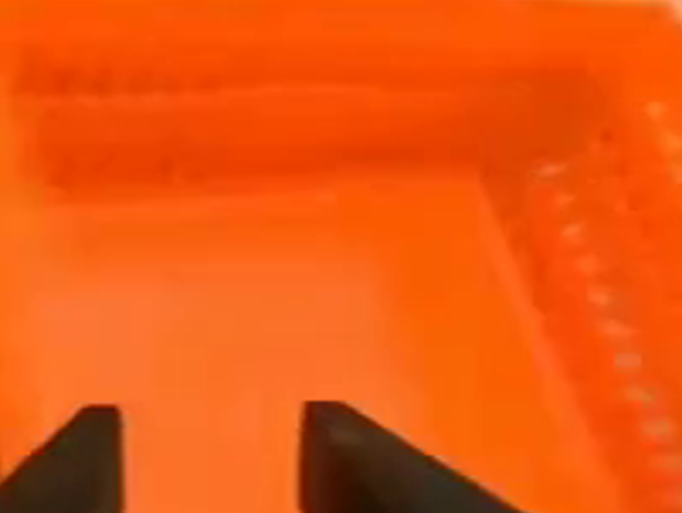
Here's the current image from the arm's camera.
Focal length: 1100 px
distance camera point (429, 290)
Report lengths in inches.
9.8 in
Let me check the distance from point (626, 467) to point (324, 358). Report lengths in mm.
70 mm
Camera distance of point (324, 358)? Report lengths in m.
0.226 m
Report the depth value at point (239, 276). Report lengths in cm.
22.1 cm
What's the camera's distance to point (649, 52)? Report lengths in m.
0.239 m
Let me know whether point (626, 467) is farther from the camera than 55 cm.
no
